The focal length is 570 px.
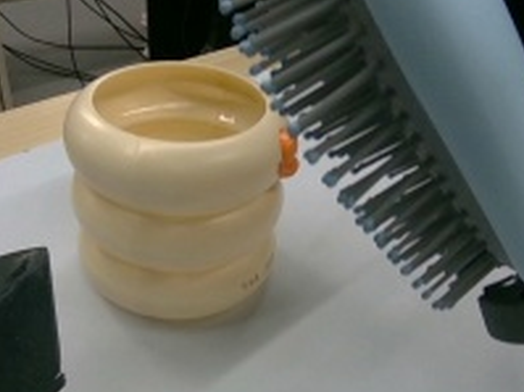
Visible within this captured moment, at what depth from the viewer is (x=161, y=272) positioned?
260mm

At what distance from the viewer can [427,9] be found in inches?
4.15

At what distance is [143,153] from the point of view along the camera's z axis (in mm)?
226

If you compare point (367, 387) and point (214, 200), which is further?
point (367, 387)

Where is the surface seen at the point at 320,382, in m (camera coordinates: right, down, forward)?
(0.027, 0.087, 0.262)

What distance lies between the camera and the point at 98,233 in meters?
0.26

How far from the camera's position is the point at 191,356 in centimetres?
26.7

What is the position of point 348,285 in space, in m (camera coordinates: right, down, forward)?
(0.048, 0.050, 0.318)

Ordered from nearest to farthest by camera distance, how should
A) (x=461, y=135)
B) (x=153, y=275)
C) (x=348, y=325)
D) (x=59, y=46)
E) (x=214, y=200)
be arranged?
1. (x=461, y=135)
2. (x=214, y=200)
3. (x=153, y=275)
4. (x=348, y=325)
5. (x=59, y=46)

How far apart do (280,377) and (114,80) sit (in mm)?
162

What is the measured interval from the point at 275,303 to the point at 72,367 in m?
0.11

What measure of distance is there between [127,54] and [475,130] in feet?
7.16

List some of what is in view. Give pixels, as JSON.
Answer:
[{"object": "bristles", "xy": [356, 140]}]

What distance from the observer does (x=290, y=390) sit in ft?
0.84

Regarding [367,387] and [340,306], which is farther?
[340,306]

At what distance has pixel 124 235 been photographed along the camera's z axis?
0.25 meters

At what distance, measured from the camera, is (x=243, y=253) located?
0.27 meters

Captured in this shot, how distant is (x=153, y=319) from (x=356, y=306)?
0.11 meters
